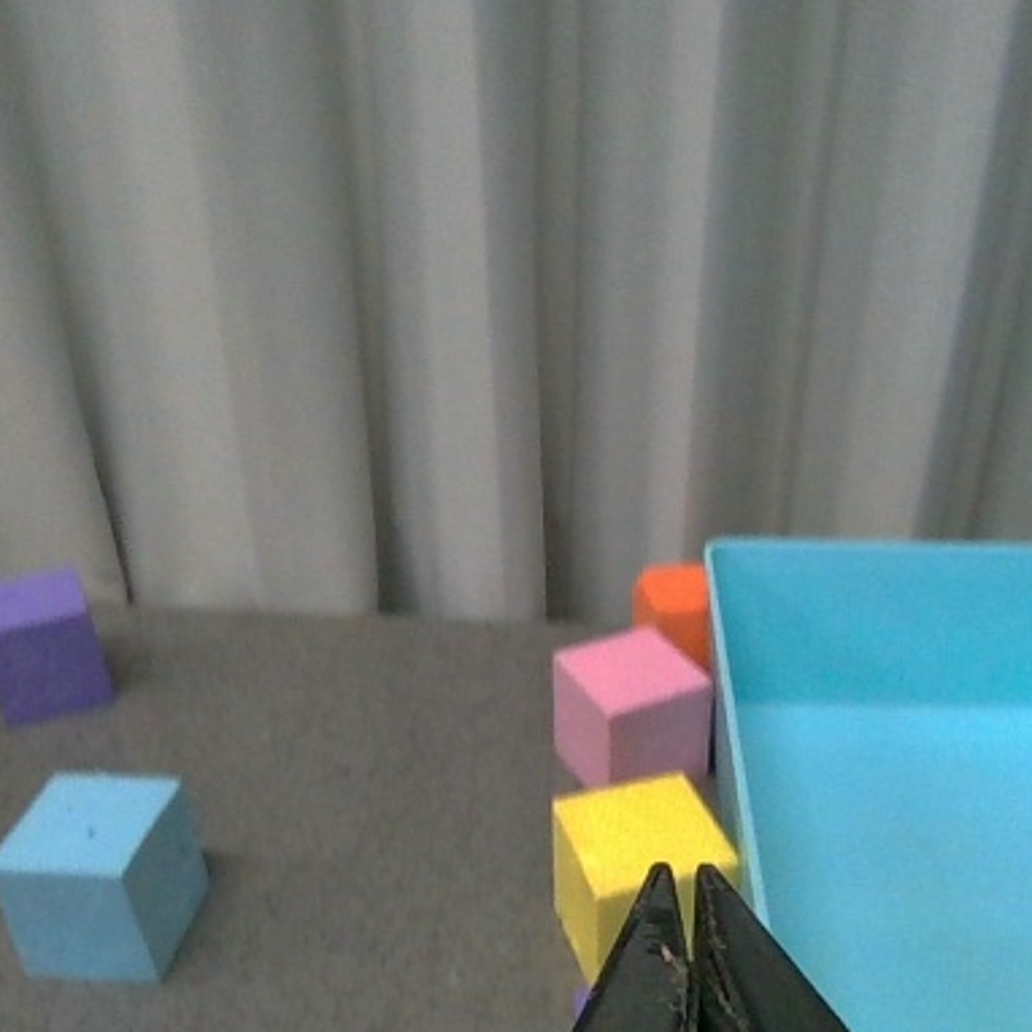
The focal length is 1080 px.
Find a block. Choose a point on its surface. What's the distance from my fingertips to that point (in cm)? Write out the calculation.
Where the fingertips would meet: pixel (650, 892), depth ≈ 10.0 cm
Block: pixel (98, 879), depth ≈ 41.3 cm
Ahead = object depth − fingertip depth = 41.3 − 10.0 = 31.3 cm
Right of the fingertips ≈ -18.8 cm
Down from the fingertips ≈ 6.6 cm
Distance = √(ahead² + right² + down²) = √(31.3² + (-18.8)² + 6.6²) = 37.1 cm
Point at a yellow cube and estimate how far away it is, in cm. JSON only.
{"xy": [628, 828], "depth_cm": 43.4}
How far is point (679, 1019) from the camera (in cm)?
7.8
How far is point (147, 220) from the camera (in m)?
0.60
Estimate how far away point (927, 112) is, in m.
0.55
